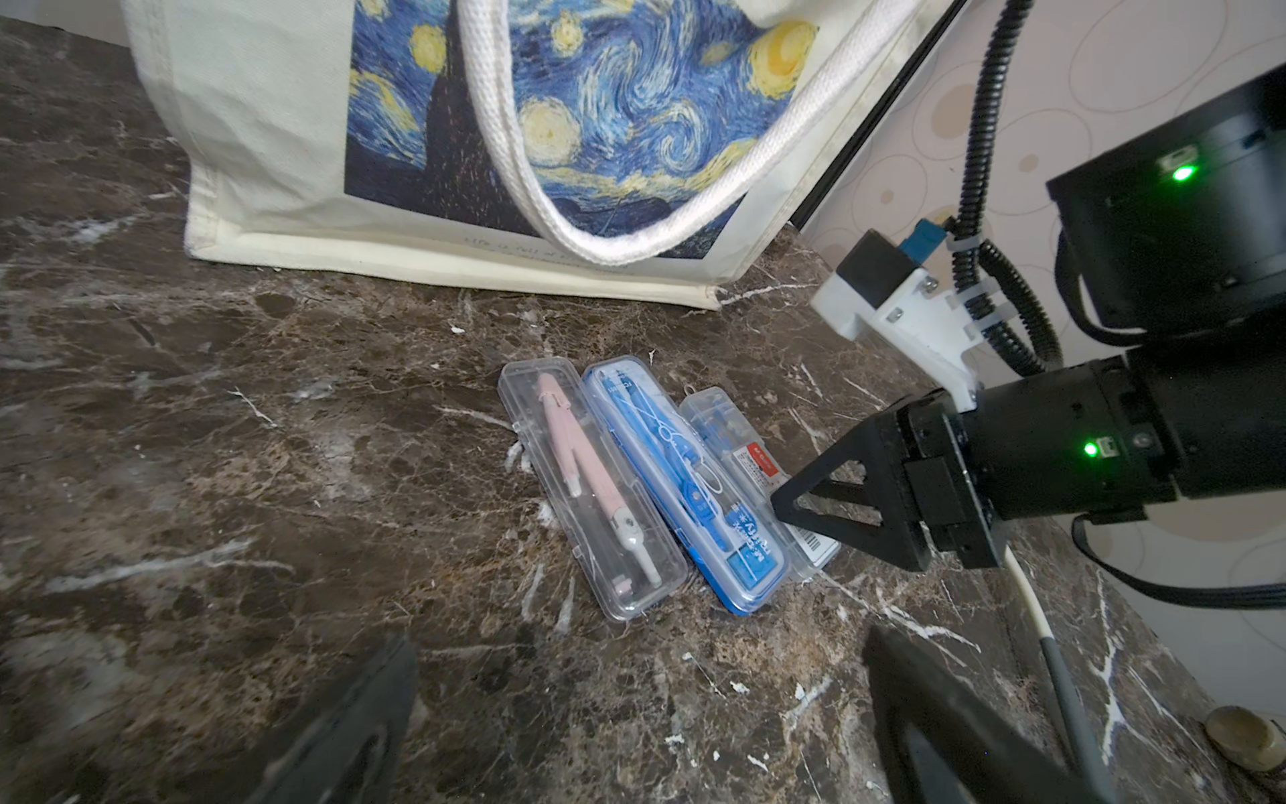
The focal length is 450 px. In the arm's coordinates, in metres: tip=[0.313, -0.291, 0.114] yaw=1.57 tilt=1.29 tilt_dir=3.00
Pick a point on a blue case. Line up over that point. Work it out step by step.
Blue case: pixel (684, 481)
Where the gripper would land: (510, 748)
Error right in the image ≈ 0.069 m
Error up in the image ≈ 0.118 m
Image right, in the arm's axes = (cos(yaw), sin(yaw)) = (cos(1.57), sin(1.57)) = (0.001, 1.000)
Image up, in the arm's axes = (-sin(yaw), cos(yaw)) = (-1.000, 0.001)
Move = error right × image right + error up × image up = 0.069 × (0.001, 1.000) + 0.118 × (-1.000, 0.001) = (-0.118, 0.069) m
New position = tip + move = (0.313, -0.291) + (-0.118, 0.069) = (0.195, -0.222) m
Length of the move = √((-0.118)² + 0.069²) = 0.137 m
Lined up before the move (within 0.02 m)? 0.137 ≥ 0.02, so no
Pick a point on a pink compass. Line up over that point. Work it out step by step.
Pink compass: pixel (598, 483)
Where the gripper would land: (510, 748)
Error right in the image ≈ 0.020 m
Error up in the image ≈ 0.103 m
Image right, in the arm's axes = (cos(yaw), sin(yaw)) = (cos(1.57), sin(1.57)) = (0.001, 1.000)
Image up, in the arm's axes = (-sin(yaw), cos(yaw)) = (-1.000, 0.001)
Move = error right × image right + error up × image up = 0.020 × (0.001, 1.000) + 0.103 × (-1.000, 0.001) = (-0.103, 0.020) m
New position = tip + move = (0.313, -0.291) + (-0.103, 0.020) = (0.210, -0.271) m
Length of the move = √((-0.103)² + 0.020²) = 0.105 m
Lined up before the move (within 0.02 m)? 0.105 ≥ 0.02, so no
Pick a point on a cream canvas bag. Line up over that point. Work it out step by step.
Cream canvas bag: pixel (272, 139)
Where the gripper would land: (510, 748)
Error right in the image ≈ -0.157 m
Error up in the image ≈ 0.174 m
Image right, in the arm's axes = (cos(yaw), sin(yaw)) = (cos(1.57), sin(1.57)) = (0.001, 1.000)
Image up, in the arm's axes = (-sin(yaw), cos(yaw)) = (-1.000, 0.001)
Move = error right × image right + error up × image up = -0.157 × (0.001, 1.000) + 0.174 × (-1.000, 0.001) = (-0.174, -0.157) m
New position = tip + move = (0.313, -0.291) + (-0.174, -0.157) = (0.139, -0.448) m
Length of the move = √((-0.174)² + (-0.157)²) = 0.234 m
Lined up before the move (within 0.02 m)? 0.234 ≥ 0.02, so no
